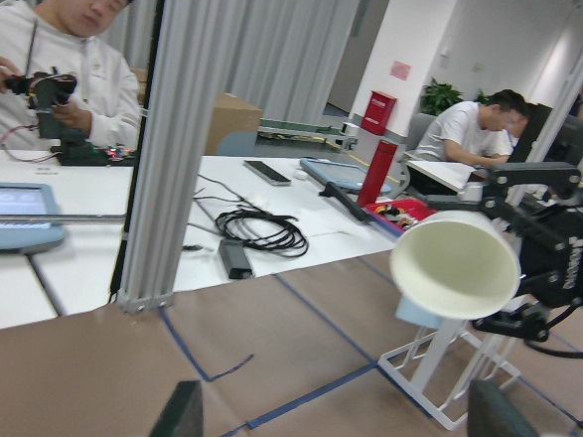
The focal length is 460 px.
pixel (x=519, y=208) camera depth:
387 mm
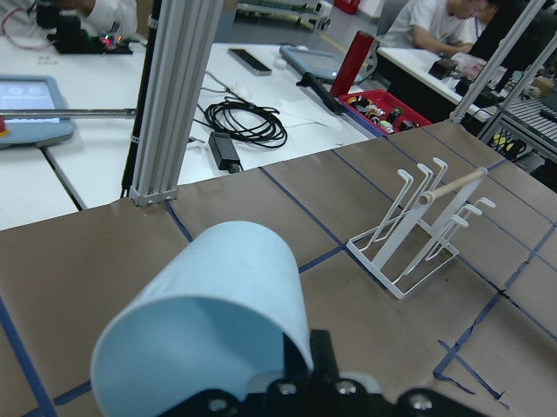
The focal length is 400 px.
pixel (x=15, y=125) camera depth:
711 mm
